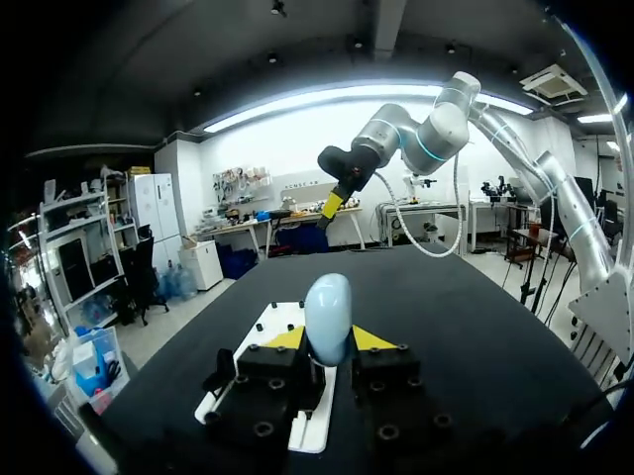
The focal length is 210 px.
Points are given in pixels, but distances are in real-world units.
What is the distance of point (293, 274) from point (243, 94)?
11.096 feet

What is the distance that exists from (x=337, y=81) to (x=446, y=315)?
10.709ft

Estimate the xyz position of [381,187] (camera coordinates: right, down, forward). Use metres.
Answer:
(0.735, -0.904, 2.913)

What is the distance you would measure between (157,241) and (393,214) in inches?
130.87

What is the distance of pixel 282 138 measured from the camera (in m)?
2.957

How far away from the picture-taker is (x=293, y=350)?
76 millimetres

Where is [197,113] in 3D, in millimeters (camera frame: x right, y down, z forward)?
(-2355, -2391, 2520)

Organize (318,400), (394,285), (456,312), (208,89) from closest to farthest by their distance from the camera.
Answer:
(318,400) → (456,312) → (394,285) → (208,89)

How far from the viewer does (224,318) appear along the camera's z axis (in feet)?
1.295

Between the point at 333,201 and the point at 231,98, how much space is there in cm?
357.0

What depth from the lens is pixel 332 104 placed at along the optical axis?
2740mm

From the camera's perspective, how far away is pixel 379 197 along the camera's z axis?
294.3 centimetres

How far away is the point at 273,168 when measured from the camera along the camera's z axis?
10.107 ft

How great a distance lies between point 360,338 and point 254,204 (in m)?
3.491

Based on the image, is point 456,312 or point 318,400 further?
point 456,312

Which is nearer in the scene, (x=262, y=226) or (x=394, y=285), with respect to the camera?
(x=394, y=285)

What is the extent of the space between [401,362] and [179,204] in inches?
150.51

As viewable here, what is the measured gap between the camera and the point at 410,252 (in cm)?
65.8

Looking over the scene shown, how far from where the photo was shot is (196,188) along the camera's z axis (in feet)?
10.267

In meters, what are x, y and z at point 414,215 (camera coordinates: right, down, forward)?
(1.193, -0.489, 2.823)

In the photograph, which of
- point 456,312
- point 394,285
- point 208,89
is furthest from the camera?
point 208,89

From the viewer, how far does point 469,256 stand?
243.6 centimetres

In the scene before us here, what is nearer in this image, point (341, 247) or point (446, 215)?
point (446, 215)
